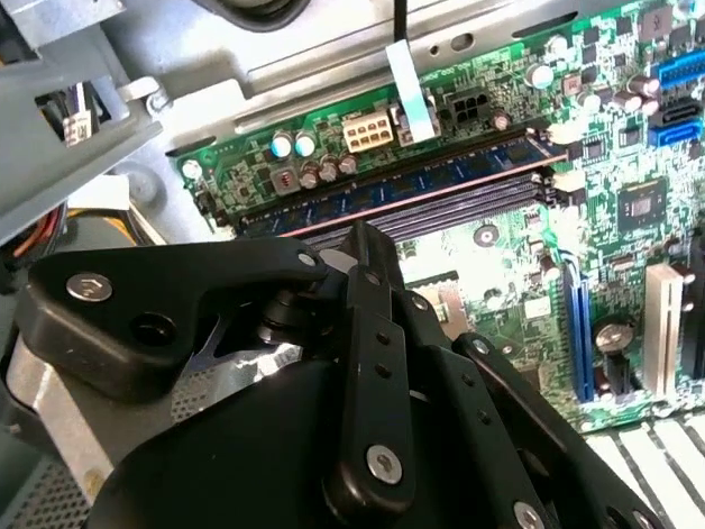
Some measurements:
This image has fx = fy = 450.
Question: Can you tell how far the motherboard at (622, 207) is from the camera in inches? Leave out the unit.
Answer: 8.1

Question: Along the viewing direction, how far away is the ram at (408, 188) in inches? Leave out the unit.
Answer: 6.8

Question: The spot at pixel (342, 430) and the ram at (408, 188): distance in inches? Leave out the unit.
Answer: 4.8

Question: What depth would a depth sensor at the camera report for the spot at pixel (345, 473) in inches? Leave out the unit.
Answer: 2.3

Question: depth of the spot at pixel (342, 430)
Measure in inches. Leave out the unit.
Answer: 2.6

